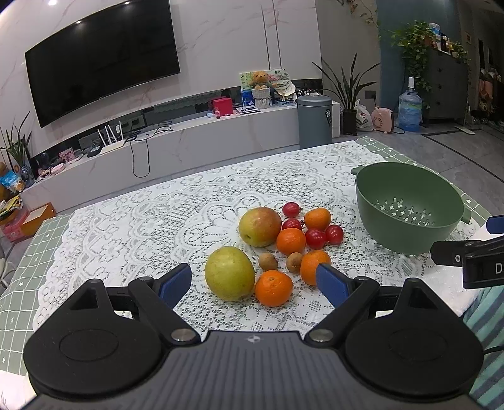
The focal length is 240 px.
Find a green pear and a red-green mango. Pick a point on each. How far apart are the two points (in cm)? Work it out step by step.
Green pear: pixel (229, 273), depth ≈ 27.4 cm
Red-green mango: pixel (260, 225), depth ≈ 34.7 cm
Offset across the image ≈ 6.5 cm
Depth offset = 34.7 − 27.4 = 7.3 cm
Total distance = √(offset across the image² + depth offset²) = √(6.5² + 7.3²) = 9.8 cm
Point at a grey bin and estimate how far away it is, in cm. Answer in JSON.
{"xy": [315, 121], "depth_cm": 150.6}
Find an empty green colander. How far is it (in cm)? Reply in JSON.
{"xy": [406, 206], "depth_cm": 40.3}
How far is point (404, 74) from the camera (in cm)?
193.5
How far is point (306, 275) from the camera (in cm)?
28.7
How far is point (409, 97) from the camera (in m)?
1.785
